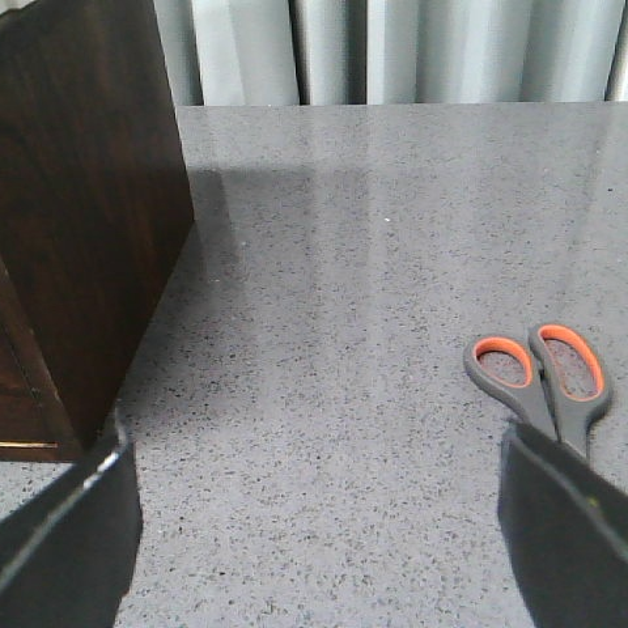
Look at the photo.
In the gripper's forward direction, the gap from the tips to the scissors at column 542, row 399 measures 20.6 cm.
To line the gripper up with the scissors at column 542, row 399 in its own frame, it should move 12.3 cm right and 10.1 cm down.
